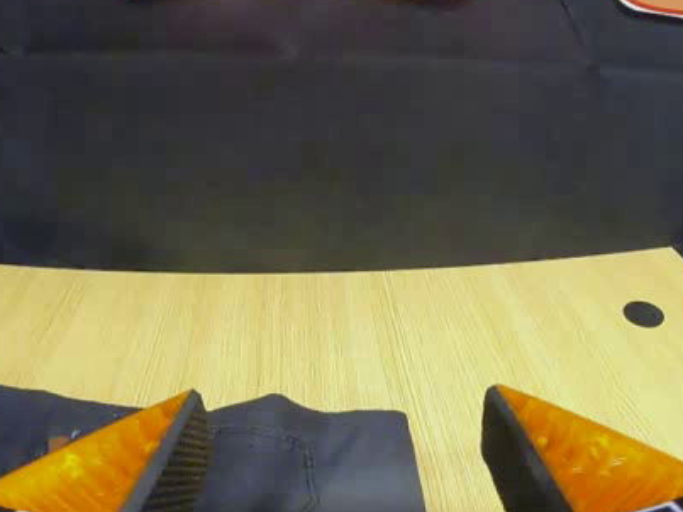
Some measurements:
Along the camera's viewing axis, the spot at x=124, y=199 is 648 millimeters out.
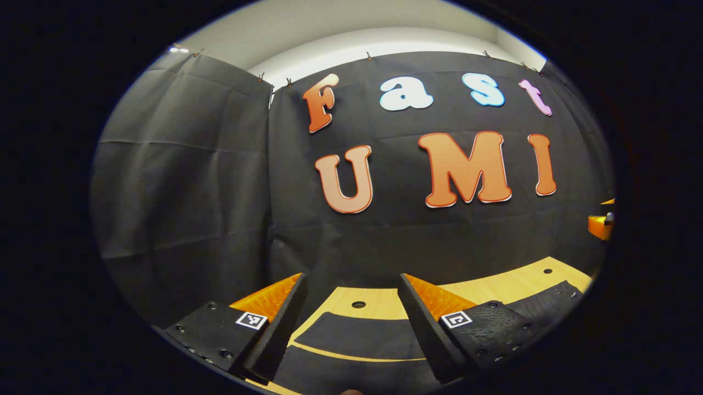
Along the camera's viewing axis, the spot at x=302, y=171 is 857 millimeters out.
